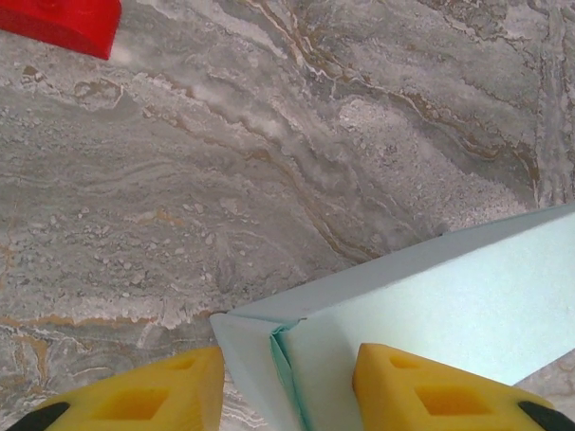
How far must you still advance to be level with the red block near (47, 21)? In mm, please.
Close to 118 millimetres.
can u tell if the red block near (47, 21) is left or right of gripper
Left, judging by the image.
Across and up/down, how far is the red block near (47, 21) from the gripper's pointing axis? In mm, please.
It's 108 millimetres to the left and 84 millimetres up in the gripper's frame.
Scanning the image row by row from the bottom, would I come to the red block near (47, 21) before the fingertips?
No.
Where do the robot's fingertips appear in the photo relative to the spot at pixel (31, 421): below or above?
In the photo, the robot's fingertips are above the spot at pixel (31, 421).
